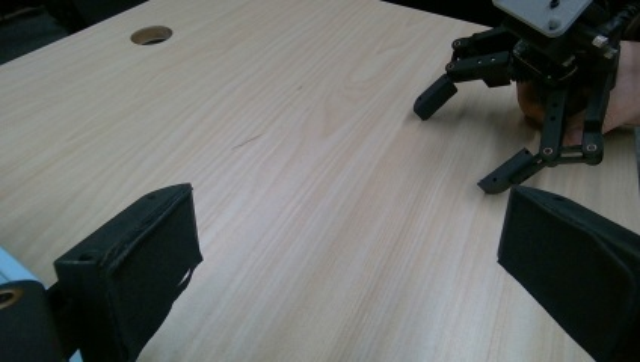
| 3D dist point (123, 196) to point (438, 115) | 281 mm |
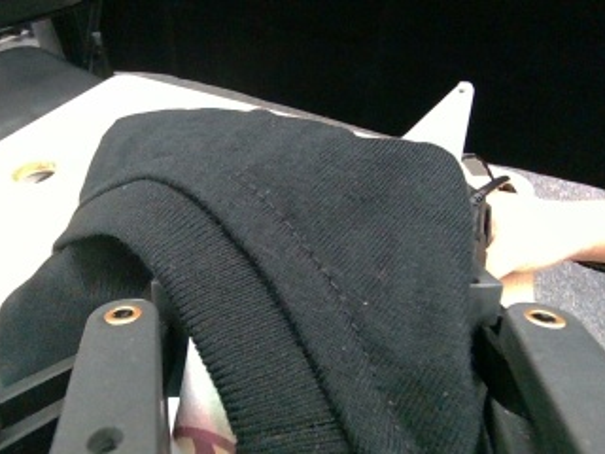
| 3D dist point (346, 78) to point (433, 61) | 256 mm |
